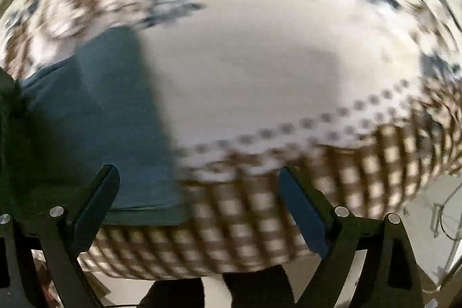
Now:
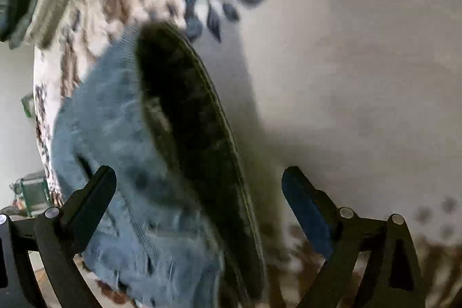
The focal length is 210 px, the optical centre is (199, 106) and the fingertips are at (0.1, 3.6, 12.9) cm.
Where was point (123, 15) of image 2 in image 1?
[92, 5]
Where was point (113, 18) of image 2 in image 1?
[80, 6]
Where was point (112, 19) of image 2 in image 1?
[80, 6]
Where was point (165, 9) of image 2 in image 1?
[132, 6]
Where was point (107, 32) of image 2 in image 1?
[73, 17]
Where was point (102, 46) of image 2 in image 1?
[65, 28]
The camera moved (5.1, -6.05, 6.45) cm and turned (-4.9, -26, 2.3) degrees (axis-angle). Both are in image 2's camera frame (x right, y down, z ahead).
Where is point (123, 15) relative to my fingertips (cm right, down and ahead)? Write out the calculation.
Same point in image 1: (92, 5)
Lens distortion: too large to triangulate
Estimated depth ~ 22.1 cm
Right of the camera ~ -8.9 cm
Down from the camera ~ -10.7 cm
Offset = (right, down, depth) - fingertips = (-8.9, -10.7, 22.1) - (0.1, 3.6, 12.9) = (-9.0, -14.3, 9.2) cm
Between the fingers? no
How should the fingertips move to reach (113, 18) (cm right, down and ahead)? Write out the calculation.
Same point in image 1: (80, 6)
Lens distortion: too large to triangulate
Estimated depth ~ 24.0 cm
Right of the camera ~ -11.3 cm
Down from the camera ~ -11.5 cm
Offset = (right, down, depth) - fingertips = (-11.3, -11.5, 24.0) - (0.1, 3.6, 12.9) = (-11.4, -15.1, 11.1) cm
Between the fingers? no
